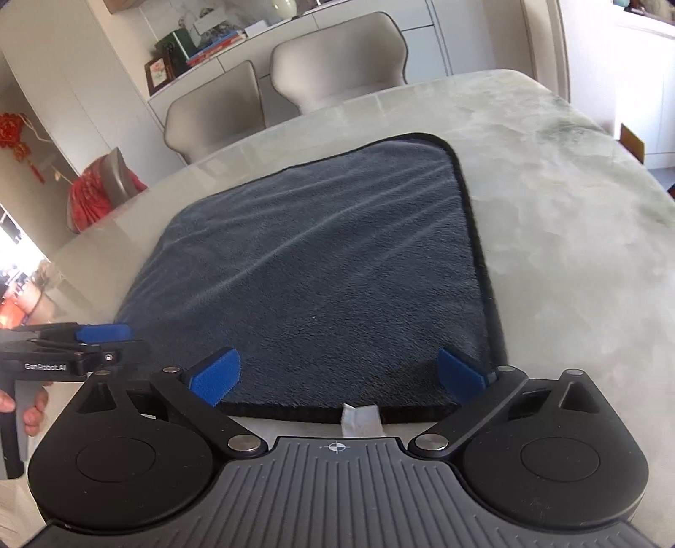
How much distance separates the camera from the spot at (371, 229)? Use cm. Tell me briefly. Roughly 24.1 centimetres from the viewpoint.
Roughly how much farther back than the spot at (268, 414) is the spot at (131, 216)? Use cm. Tell me briefly. Around 37.0 centimetres, I think.
Is distance camera to the spot at (198, 148) smaller than 170 centimetres? Return a boolean. true
Need depth of the spot at (214, 195) from the camera. Use cm. Tell me briefly. The spot at (214, 195) sits about 40.8 centimetres away.
Is the spot at (507, 266) set back farther from the camera than the spot at (484, 428)? Return a boolean. true
